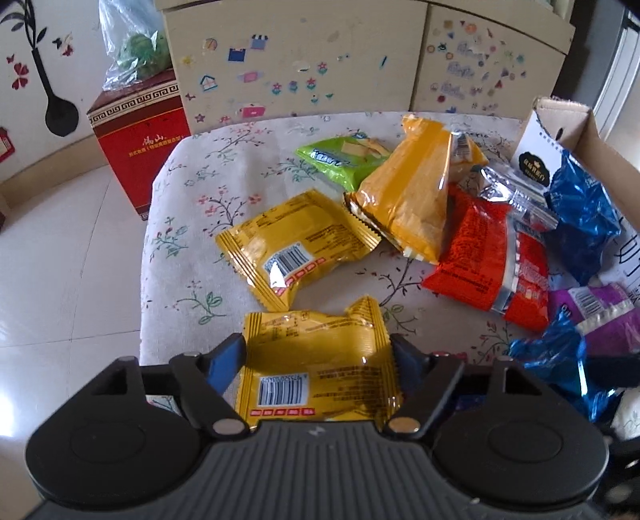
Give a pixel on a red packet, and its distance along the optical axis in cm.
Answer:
(492,260), 16.0 cm

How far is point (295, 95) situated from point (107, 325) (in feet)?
1.678

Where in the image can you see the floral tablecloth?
(208, 193)

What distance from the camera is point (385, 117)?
1.025ft

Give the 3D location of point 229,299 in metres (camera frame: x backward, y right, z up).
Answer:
(-0.175, -0.053, -0.019)

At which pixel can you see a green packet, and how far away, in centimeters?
(340, 158), 22.8 centimeters

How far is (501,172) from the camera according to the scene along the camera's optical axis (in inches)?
7.03

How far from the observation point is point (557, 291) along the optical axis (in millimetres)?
160

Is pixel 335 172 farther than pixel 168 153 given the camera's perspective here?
No

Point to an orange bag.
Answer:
(412, 200)

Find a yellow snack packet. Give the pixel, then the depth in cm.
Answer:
[320,360], 12.6 cm

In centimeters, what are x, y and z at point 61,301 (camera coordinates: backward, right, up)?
(-48.2, -57.2, -7.4)

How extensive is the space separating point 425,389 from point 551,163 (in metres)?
0.255

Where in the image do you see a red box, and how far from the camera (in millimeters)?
(139, 136), 426 millimeters

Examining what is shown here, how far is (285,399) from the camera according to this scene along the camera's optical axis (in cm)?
11.6

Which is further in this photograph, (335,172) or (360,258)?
(335,172)

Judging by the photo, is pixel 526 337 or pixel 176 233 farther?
pixel 176 233

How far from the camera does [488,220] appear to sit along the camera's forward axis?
0.581 ft

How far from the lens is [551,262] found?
18.9 centimetres

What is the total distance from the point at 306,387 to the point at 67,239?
31.66 inches

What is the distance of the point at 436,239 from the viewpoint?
0.170m

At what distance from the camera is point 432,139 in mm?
188

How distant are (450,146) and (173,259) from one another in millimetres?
213
